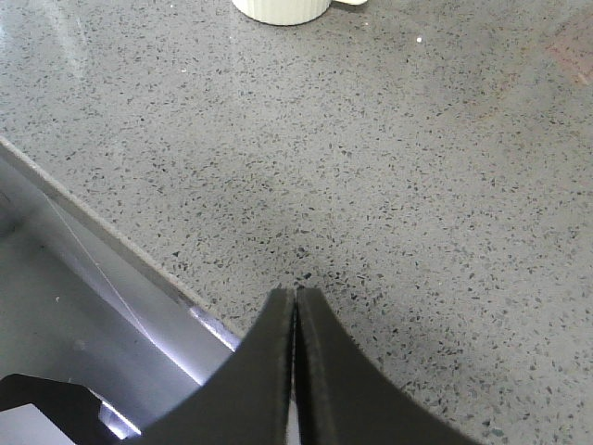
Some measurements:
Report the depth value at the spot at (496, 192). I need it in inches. 10.1
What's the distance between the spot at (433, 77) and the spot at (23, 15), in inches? 10.8
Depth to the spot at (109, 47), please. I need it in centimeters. 29.6
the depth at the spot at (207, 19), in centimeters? 31.5
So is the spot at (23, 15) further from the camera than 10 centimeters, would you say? yes
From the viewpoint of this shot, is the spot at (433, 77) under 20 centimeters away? no
